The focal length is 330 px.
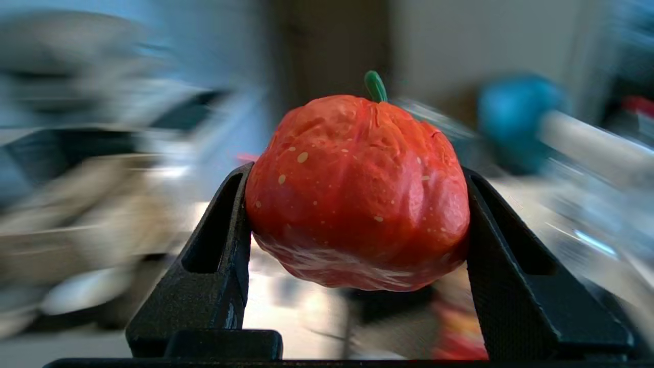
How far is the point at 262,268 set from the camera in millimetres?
680

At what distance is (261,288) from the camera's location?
0.642m
